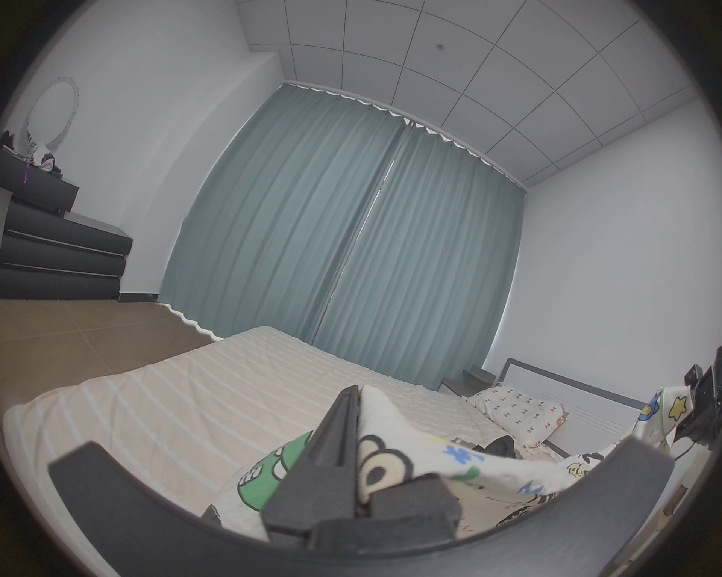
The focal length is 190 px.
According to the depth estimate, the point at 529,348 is 1.26 m from the camera.
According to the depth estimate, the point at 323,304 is 1.56 m from the camera.
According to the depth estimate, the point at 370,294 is 1.60 m from the camera.
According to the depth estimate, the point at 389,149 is 1.68 m from the camera.
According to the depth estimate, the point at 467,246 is 1.71 m from the camera.
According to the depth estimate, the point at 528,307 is 1.43 m from the camera.
